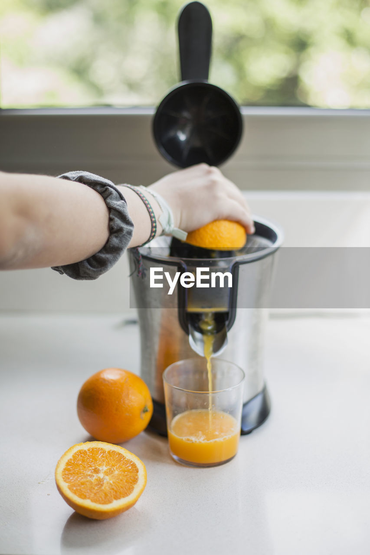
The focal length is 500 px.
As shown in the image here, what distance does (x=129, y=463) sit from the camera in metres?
0.53

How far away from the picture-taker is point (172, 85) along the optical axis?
43.4 inches

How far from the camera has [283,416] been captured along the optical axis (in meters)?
0.70

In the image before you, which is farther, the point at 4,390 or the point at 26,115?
the point at 26,115

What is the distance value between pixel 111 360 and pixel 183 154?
1.19 feet

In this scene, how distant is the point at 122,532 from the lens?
491 mm

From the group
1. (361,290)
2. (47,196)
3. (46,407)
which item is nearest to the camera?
(47,196)

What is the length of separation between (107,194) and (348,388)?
0.49 metres

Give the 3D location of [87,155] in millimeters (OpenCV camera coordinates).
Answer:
(-207, -258, 1062)

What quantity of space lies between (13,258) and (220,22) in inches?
33.0

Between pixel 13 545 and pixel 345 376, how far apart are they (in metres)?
0.54

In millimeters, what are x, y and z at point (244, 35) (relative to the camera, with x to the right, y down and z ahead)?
(128, -516, 1070)

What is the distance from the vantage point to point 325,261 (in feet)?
3.34

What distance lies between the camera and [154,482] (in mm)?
568

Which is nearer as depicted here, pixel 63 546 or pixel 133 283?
pixel 63 546

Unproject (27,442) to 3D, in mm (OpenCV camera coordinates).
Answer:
(-200, 209, 636)

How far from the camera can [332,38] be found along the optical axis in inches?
41.9

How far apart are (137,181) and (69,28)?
35 cm

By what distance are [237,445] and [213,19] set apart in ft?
2.80

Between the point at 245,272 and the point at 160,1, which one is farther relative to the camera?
the point at 160,1

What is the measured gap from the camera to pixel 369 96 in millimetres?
1087

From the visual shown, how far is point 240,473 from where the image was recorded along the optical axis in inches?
23.0

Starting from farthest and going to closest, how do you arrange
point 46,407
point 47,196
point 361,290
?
1. point 361,290
2. point 46,407
3. point 47,196
